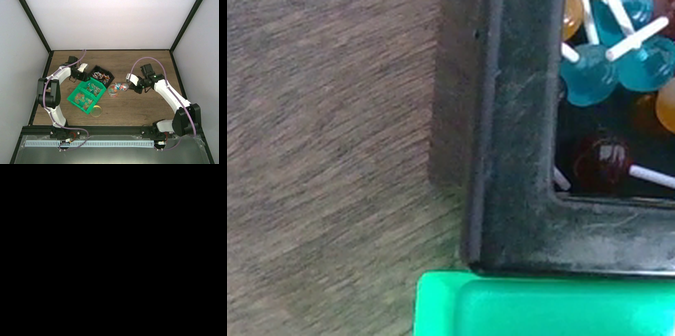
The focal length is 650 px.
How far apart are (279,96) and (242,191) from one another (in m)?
0.023

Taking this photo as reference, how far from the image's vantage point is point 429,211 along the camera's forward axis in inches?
6.18

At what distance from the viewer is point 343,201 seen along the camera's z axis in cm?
15.2

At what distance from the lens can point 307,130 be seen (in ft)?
0.493

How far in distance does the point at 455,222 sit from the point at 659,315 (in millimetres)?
77

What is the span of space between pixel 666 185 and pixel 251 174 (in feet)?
0.335

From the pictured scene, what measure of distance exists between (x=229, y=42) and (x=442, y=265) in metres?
0.071

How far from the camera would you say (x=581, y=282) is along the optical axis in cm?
8.9

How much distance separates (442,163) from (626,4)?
0.190ft

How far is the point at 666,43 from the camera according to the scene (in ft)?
0.514

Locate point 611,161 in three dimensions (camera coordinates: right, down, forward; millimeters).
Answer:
(39, -2, 153)

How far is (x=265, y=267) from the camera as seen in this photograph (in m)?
0.148

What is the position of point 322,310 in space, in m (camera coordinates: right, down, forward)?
(-0.029, 0.033, 0.151)

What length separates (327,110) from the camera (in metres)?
0.151

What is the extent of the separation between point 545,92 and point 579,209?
0.018 metres

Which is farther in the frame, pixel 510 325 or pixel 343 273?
pixel 343 273

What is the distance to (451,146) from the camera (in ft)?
0.518

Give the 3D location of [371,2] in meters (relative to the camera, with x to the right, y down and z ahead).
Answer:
(-0.018, -0.039, 0.153)

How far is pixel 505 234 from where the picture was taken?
9.3cm
